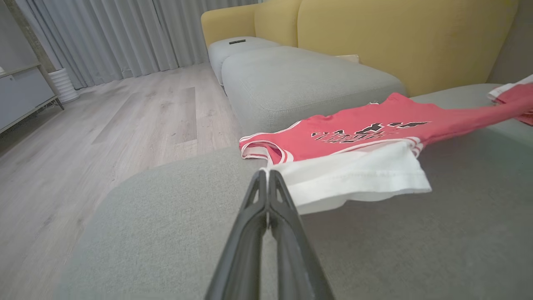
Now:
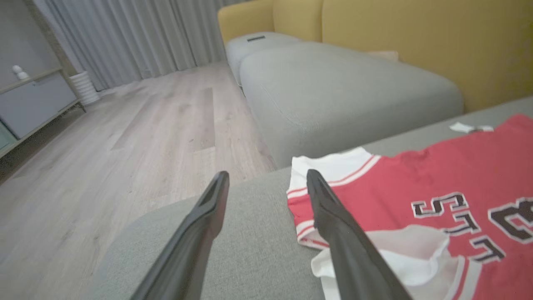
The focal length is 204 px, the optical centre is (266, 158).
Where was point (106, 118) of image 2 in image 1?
[85, 114]
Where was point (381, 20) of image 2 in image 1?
[345, 28]
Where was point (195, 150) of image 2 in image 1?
[178, 143]
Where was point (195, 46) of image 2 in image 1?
[177, 47]
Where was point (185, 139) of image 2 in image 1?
[168, 133]
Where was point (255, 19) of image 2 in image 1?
[237, 24]
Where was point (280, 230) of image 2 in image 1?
[245, 169]
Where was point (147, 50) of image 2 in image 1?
[128, 50]
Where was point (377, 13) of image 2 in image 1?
[341, 21]
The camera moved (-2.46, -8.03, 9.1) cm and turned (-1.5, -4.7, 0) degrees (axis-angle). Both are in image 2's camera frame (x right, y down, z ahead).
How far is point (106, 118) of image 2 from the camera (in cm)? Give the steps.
Same point in image 1: (85, 114)
Lens distortion: too large to triangulate
Estimated depth ≈ 194.1 cm
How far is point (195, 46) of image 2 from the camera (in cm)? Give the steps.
Same point in image 1: (177, 47)
Lens distortion: small
With the camera's turn undone = (177, 47) rotated by (1.5, 4.7, 0) degrees = (195, 44)
Shift in y = 44 − 46 = -2 px, too small to triangulate
Estimated depth ≈ 308.3 cm
